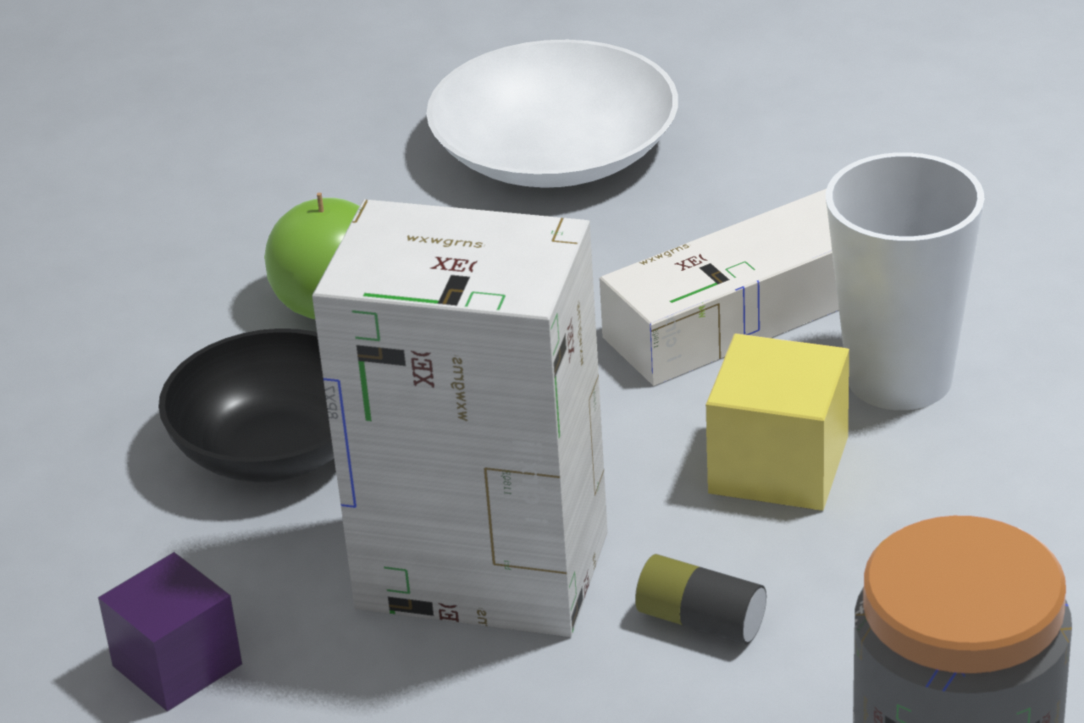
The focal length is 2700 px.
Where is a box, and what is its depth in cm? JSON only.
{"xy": [721, 290], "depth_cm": 128.0}
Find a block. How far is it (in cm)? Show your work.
Position in the image: (170, 631)
Edges: (137, 573), (205, 687)
Size in the image = √((205 - 137)² + (687 - 573)²) = 133 px
Physical size ≈ 5.6 cm
Depth = focal length · physical size / size in the image = 2700 · 5.6 / 133 = 113.7 cm
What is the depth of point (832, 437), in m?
1.20
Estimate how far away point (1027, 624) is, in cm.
96.4
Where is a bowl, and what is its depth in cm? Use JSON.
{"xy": [251, 406], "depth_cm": 128.4}
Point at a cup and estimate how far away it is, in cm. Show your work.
Position in the image: (903, 275)
Edges: (868, 403), (912, 154)
Size in the image = √((912 - 868)² + (403 - 154)²) = 253 px
Physical size ≈ 11.8 cm
Depth = focal length · physical size / size in the image = 2700 · 11.8 / 253 = 125.9 cm
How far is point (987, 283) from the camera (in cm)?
133.6
